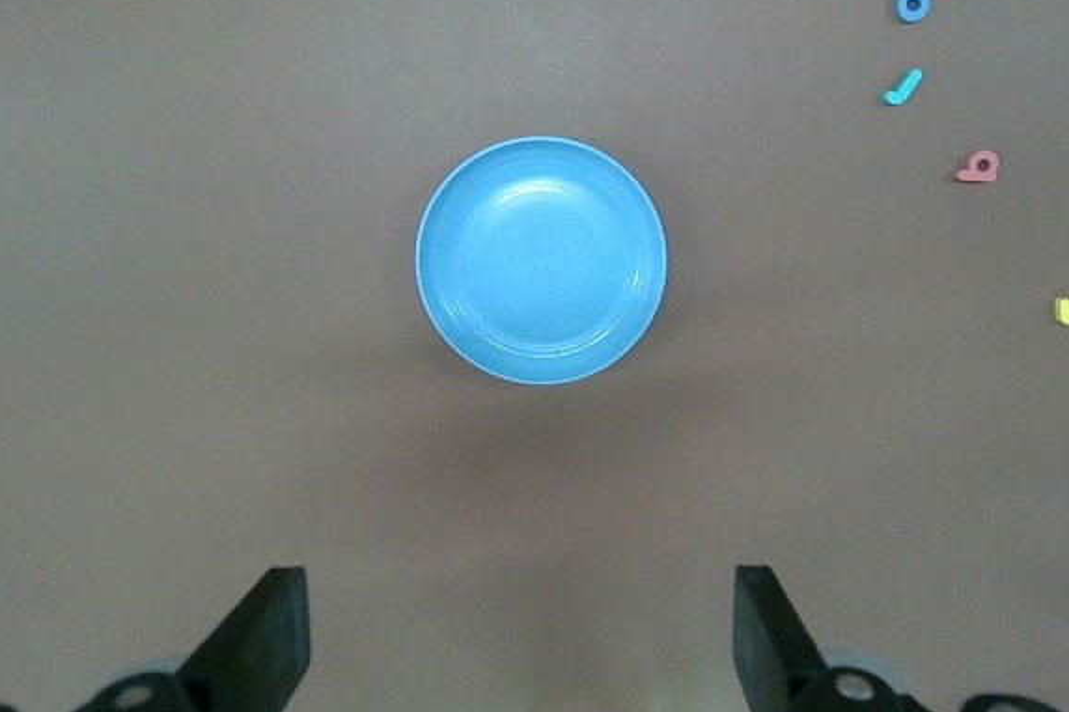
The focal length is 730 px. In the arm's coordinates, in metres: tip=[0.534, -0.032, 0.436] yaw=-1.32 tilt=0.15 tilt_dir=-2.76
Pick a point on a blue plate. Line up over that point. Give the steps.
Blue plate: pixel (540, 258)
Spot straight below the gripper: (545, 261)
Gap right in the image ≈ -0.004 m
Gap up in the image ≈ 0.003 m
Image right, in the arm's axes = (cos(yaw), sin(yaw)) = (cos(-1.32), sin(-1.32)) = (0.248, -0.969)
Image up, in the arm's axes = (-sin(yaw), cos(yaw)) = (0.969, 0.248)
Move = gap right × image right + gap up × image up = -0.004 × (0.248, -0.969) + 0.003 × (0.969, 0.248) = (0.002, 0.005) m
Goal = tip + move = (0.534, -0.032) + (0.002, 0.005) = (0.536, -0.027) m
Length of the move = √(0.002² + 0.005²) = 0.005 m
Lined up to begin with (within 0.02 m)? 0.005 < 0.02, so yes
